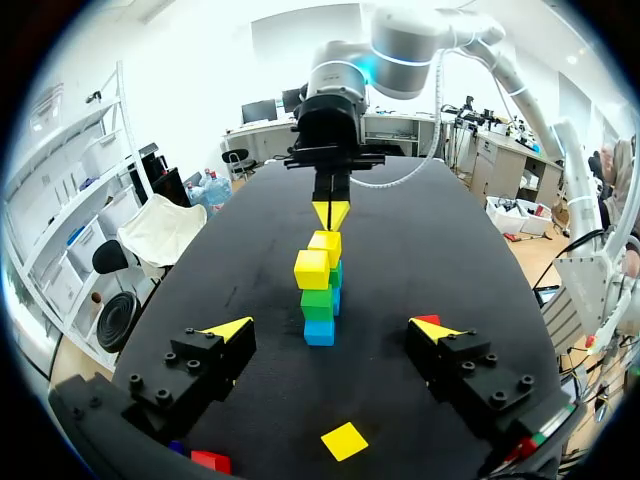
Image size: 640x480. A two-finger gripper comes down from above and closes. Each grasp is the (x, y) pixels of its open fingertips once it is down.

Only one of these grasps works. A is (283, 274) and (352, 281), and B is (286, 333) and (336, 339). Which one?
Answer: A

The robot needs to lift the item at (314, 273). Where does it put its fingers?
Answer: [[292, 277], [341, 280]]

